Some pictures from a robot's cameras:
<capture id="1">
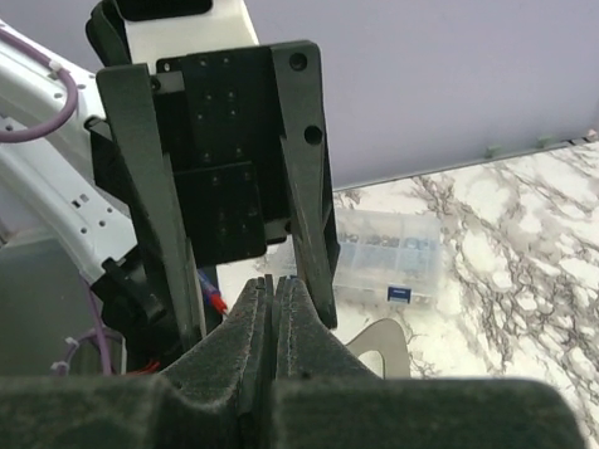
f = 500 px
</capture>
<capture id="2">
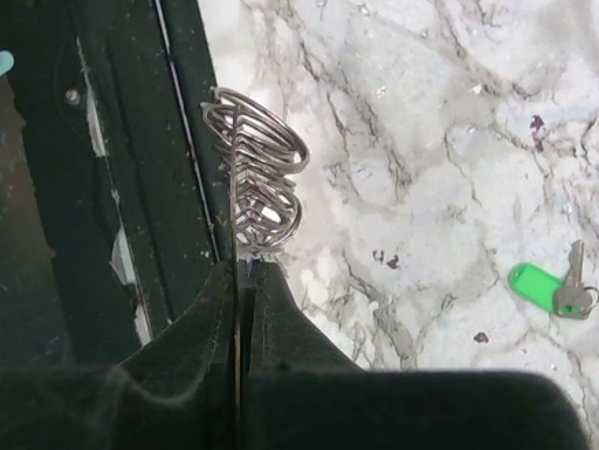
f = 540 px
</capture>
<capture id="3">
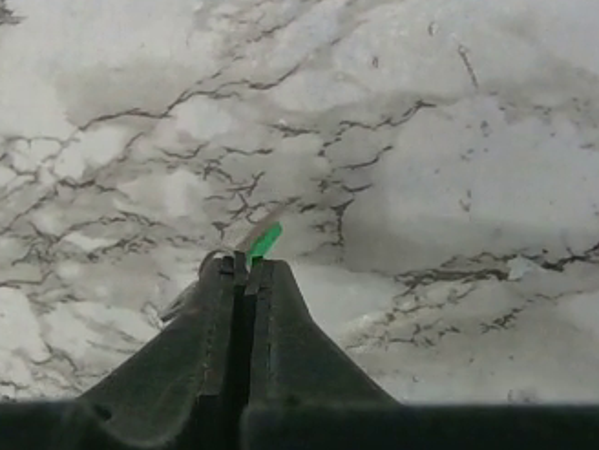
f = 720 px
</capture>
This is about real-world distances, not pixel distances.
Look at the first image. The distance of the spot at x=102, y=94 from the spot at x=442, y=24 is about 65.7 cm.
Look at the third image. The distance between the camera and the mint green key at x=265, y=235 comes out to 22.3 cm.
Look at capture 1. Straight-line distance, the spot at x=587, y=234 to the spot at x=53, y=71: 66.8 cm.
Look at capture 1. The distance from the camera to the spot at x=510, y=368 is 52.1 cm.
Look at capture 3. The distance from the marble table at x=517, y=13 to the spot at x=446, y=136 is 3.7 cm.
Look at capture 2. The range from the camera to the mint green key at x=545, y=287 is 37.5 cm.
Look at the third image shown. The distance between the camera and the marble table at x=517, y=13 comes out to 18.6 cm.
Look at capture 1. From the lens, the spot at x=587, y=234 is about 67.2 cm away.
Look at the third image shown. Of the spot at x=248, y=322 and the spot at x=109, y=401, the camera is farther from the spot at x=248, y=322.
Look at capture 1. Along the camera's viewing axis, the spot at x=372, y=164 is 85.6 cm out.
